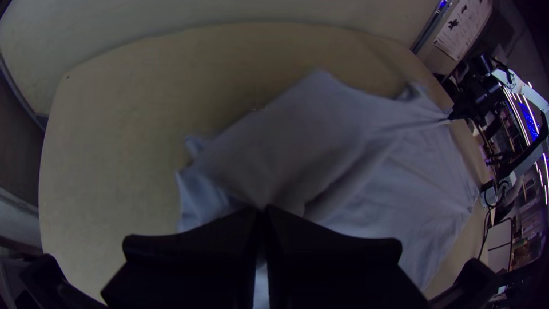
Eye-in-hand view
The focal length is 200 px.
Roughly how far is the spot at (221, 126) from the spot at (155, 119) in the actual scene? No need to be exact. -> ~85 mm
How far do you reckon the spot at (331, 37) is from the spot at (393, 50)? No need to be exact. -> ~337 mm
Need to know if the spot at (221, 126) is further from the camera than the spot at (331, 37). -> no
